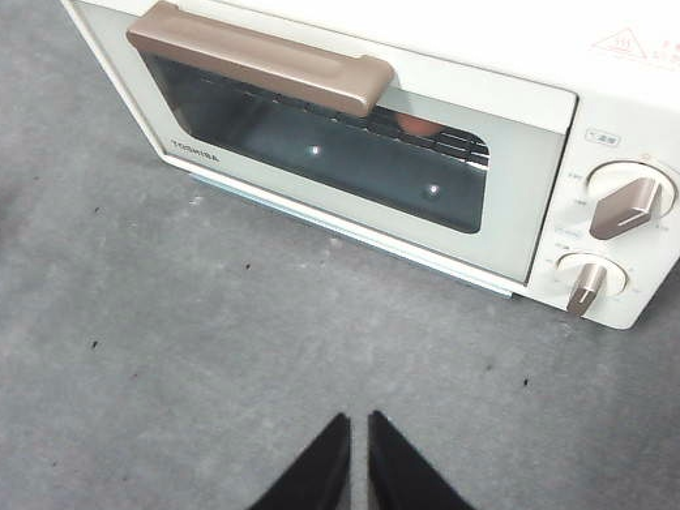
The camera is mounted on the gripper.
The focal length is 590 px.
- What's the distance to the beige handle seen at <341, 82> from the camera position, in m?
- Looks like 0.257 m.
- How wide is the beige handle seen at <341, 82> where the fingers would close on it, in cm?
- 2.4 cm, roughly.
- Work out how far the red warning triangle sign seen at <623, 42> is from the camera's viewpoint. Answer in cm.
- Around 22.9 cm.
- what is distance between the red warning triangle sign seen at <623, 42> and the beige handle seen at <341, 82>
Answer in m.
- 0.114 m
